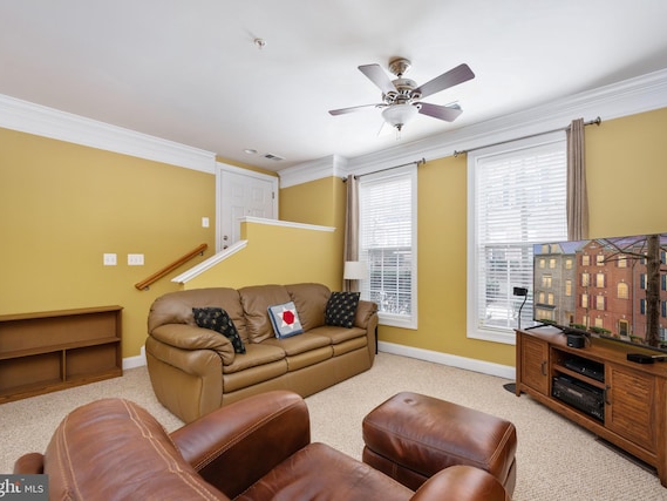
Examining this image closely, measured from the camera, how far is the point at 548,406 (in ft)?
8.82

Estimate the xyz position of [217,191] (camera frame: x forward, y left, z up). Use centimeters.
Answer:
(485, 170, 86)

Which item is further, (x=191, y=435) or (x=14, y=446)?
(x=14, y=446)

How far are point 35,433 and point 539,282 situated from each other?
431 centimetres

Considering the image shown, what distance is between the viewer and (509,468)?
4.97ft

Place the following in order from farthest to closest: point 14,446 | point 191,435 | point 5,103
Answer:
point 5,103 > point 14,446 > point 191,435

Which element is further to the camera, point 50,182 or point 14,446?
point 50,182

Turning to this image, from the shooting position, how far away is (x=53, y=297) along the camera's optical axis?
11.4 ft

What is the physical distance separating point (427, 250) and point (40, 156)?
4.38m

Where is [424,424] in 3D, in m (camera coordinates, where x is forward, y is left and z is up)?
(1.59, -0.45, -0.85)

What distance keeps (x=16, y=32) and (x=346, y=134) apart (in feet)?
9.37

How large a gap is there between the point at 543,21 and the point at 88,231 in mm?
4574

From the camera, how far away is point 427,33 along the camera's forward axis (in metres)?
2.20

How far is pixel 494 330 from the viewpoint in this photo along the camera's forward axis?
3.58 m

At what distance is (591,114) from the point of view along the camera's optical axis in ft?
9.79

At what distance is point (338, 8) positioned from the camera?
201 cm

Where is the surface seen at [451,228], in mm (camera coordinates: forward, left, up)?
(3925, -1448, 270)

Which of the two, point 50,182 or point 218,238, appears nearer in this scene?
point 50,182

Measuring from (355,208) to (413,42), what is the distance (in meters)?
2.67

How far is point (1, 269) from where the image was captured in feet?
10.6

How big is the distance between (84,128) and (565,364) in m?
5.23

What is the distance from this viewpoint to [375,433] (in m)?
1.65

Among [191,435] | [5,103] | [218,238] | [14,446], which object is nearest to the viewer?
[191,435]
